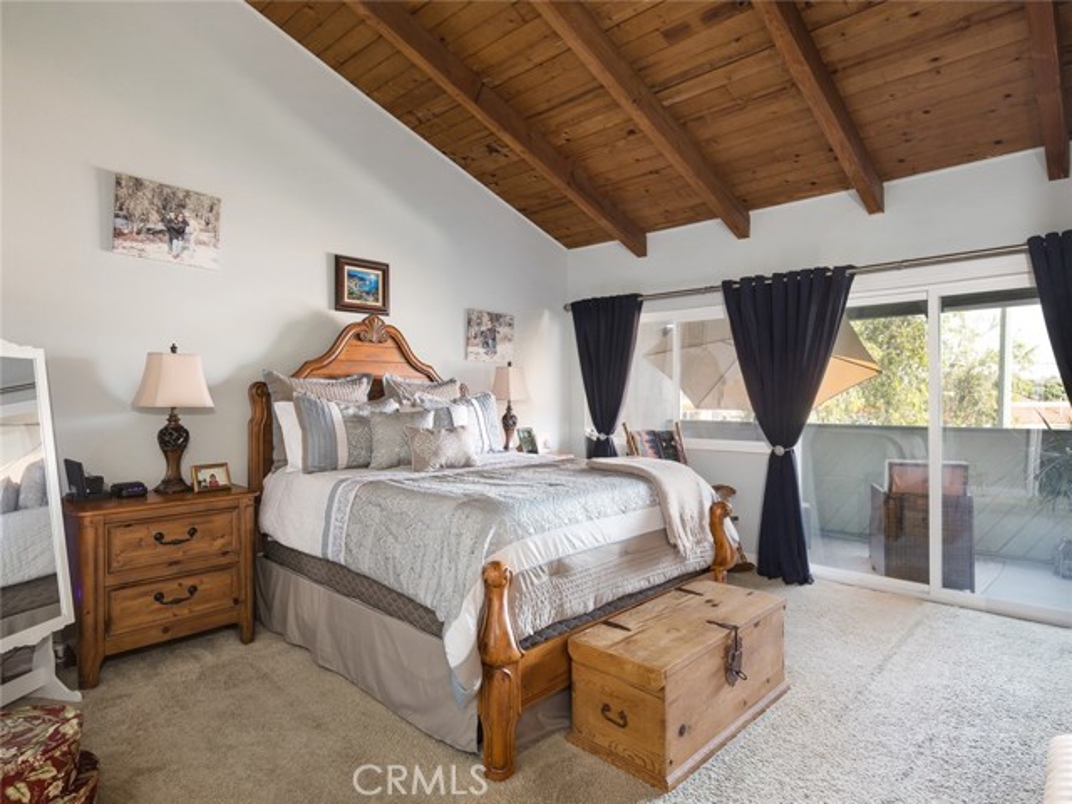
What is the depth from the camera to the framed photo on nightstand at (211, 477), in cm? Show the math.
Edges: (191, 477), (230, 477)
Real size across the view ≈ 20.0 cm
Apparent size = 230 - 191 = 39 px
Focal length ≈ 610 px
Depth = focal length * real size / apparent size = 610 * 20.0 / 39 = 312.8 cm
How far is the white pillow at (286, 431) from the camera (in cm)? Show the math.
Edges: (281, 400), (299, 471)
Real size across the view ≈ 37.7 cm
Apparent size = sqrt((299 - 281)^2 + (471 - 400)^2) = 73 px
Depth = focal length * real size / apparent size = 610 * 37.7 / 73 = 315.0 cm
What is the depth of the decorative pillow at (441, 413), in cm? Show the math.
Edges: (412, 404), (468, 412)
Real size across the view ≈ 32.5 cm
Apparent size = sqrt((468 - 412)^2 + (412 - 404)^2) = 57 px
Depth = focal length * real size / apparent size = 610 * 32.5 / 57 = 347.8 cm
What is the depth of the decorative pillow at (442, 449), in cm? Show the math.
Edges: (409, 450), (473, 444)
Real size across the view ≈ 33.1 cm
Apparent size = sqrt((473 - 409)^2 + (450 - 444)^2) = 64 px
Depth = focal length * real size / apparent size = 610 * 33.1 / 64 = 315.5 cm
